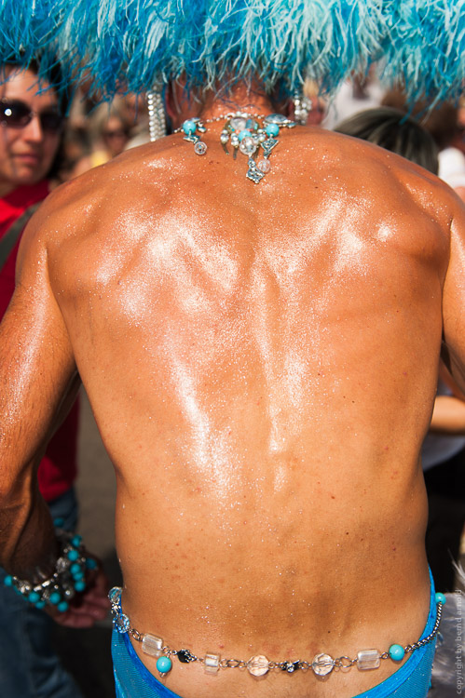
(1) Length of the straight line joining the beaded belt chain at <262, 662> and the silver chain necklace at <241, 137>?
Solution: They're about 56.3 cm apart.
(2) How far is the silver chain necklace from where the picture was taken?
Solution: 111.7 cm from the camera.
(3) If I'm looking through this camera, how far away is the beaded belt chain?
Solution: Close to 103.1 cm.
